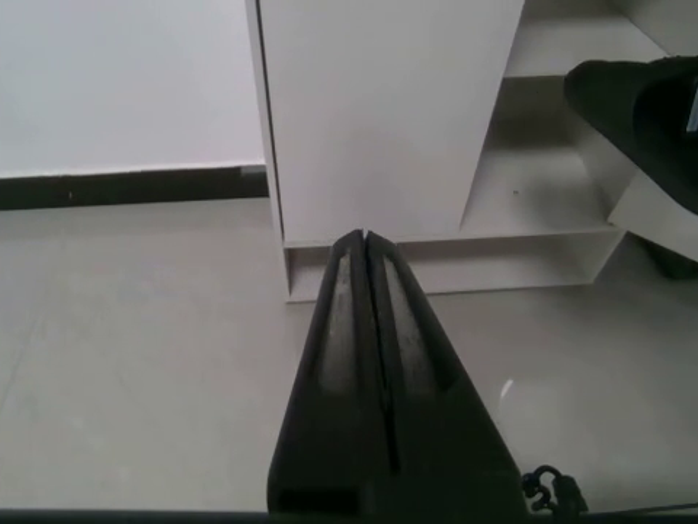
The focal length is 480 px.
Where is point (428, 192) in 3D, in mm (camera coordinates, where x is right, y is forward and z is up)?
(84, 510, 73)

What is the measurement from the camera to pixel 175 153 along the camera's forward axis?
671 millimetres

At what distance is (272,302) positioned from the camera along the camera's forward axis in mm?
633

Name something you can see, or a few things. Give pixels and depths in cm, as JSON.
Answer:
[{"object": "slippers", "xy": [688, 127], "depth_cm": 30.0}]

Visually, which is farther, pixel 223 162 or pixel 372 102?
pixel 223 162

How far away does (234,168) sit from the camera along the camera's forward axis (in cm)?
69.5

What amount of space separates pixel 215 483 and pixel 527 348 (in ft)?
1.343

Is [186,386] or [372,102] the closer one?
[372,102]

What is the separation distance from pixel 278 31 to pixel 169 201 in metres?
0.435

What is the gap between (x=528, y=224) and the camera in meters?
0.582

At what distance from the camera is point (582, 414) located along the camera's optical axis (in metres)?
0.562

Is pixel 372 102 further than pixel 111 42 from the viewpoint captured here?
No

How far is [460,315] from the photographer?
2.106ft

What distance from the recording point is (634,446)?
542 millimetres

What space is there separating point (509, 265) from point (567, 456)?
257 mm

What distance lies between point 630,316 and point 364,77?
0.498 m

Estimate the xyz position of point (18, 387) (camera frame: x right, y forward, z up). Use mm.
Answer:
(-398, 542, -151)

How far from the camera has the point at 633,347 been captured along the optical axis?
2.038ft
